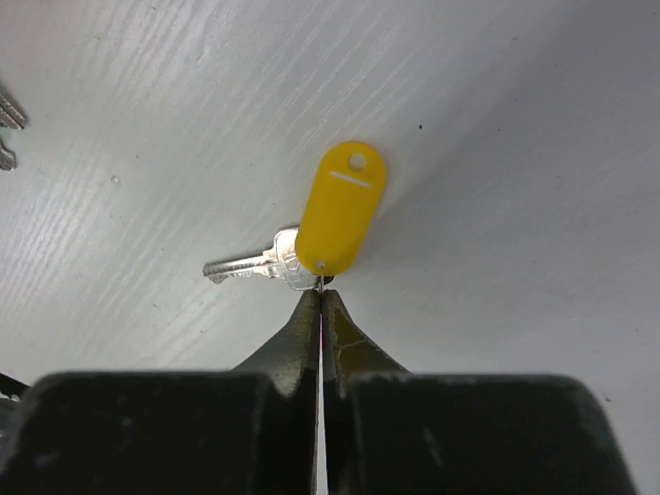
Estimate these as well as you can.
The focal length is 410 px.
- sensor-to-surface at (x=564, y=146) distance: 13cm
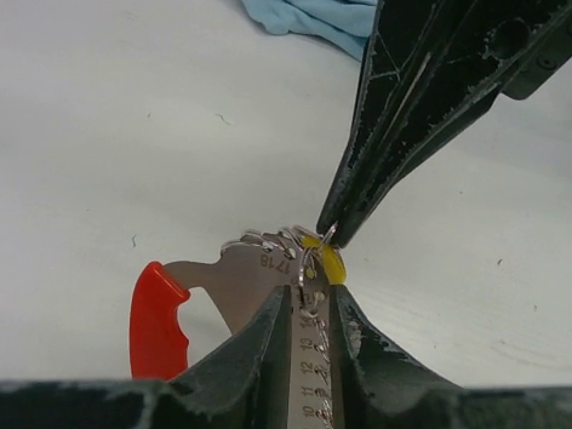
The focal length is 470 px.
- sensor-to-surface at (x=432, y=80) distance: 12cm
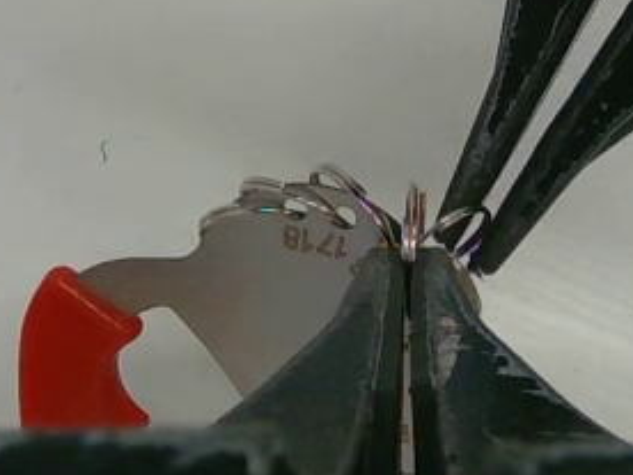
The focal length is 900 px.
- sensor-to-surface at (x=397, y=370) distance: 10cm
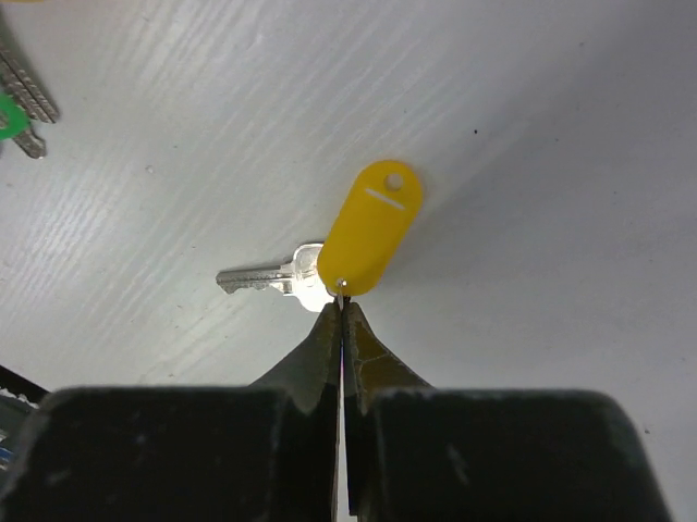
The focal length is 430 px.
- sensor-to-surface at (x=390, y=337) distance: 17cm
